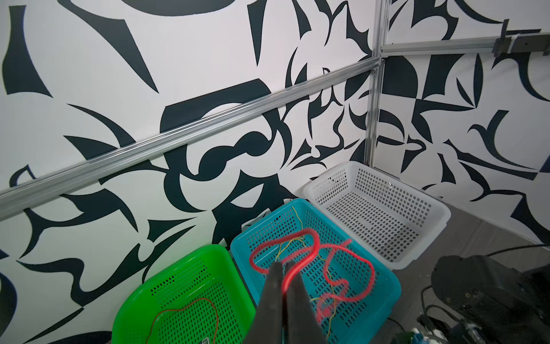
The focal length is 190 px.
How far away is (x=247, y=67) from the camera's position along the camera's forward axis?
1.532 feet

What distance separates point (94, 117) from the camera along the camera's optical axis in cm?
34.5

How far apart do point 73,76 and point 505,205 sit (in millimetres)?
1095

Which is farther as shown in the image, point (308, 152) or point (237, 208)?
point (308, 152)

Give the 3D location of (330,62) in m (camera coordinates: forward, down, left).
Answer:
(0.608, -0.305, -0.158)

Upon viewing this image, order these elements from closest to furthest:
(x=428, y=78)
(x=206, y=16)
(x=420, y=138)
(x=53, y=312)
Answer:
(x=206, y=16) < (x=53, y=312) < (x=428, y=78) < (x=420, y=138)

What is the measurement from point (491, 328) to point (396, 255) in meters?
0.332

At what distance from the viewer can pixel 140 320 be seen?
0.458 m

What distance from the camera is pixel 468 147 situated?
607 millimetres

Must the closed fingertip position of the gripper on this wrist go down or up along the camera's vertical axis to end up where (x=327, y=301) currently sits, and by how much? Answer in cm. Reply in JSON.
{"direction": "down", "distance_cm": 26.2}

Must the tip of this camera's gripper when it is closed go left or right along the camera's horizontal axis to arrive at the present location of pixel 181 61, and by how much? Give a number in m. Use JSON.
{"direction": "left", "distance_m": 0.200}

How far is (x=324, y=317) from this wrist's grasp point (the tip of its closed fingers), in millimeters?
463

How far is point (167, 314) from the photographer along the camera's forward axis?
0.501 metres

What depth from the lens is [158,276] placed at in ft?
1.618

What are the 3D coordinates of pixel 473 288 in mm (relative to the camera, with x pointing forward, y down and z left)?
(210, 126, -211)

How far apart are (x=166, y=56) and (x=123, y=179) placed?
0.254 m

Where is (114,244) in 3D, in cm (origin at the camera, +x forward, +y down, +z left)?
(43.7, 16.8, 37.9)

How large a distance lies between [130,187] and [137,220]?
3.27 inches

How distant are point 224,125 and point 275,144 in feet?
0.625

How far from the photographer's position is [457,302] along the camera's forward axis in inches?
8.63

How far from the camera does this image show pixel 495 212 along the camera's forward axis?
61.7cm

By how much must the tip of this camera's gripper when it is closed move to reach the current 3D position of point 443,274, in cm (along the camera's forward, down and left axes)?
(14.6, 7.8, -20.5)

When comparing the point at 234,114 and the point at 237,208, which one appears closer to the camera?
the point at 234,114

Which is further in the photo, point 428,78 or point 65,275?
point 428,78

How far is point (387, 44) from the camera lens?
26.24 inches

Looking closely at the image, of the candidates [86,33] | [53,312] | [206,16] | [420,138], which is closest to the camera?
[86,33]

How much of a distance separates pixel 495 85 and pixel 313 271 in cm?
67.4
